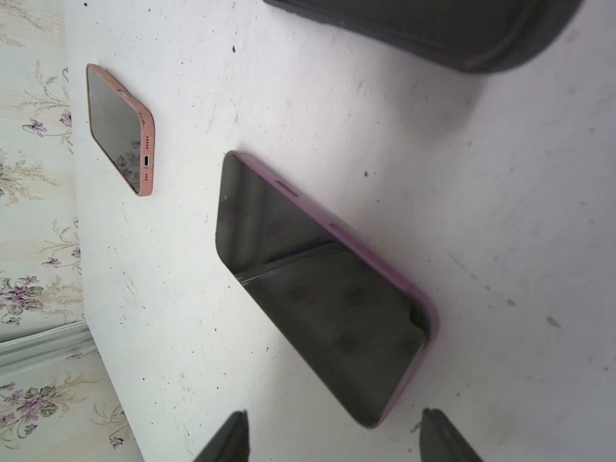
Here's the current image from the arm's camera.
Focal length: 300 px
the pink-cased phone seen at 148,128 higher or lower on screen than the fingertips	Higher.
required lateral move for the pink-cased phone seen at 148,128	Left.
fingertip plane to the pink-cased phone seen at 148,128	0.21 m.
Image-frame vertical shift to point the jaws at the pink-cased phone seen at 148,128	Up.
